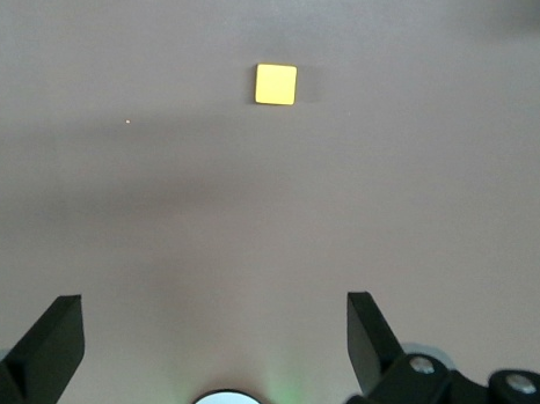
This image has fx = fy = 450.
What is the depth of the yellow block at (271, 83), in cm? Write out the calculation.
Real span: about 5.0 cm
Edges: (256, 83), (295, 85)
Apparent span = sqrt((295 - 256)^2 + (85 - 83)^2) = 39 px
Depth = focal length * real span / apparent span = 450 * 5.0 / 39 = 57.7 cm
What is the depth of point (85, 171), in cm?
64.7
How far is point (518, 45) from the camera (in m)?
0.609
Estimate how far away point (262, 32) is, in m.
0.609
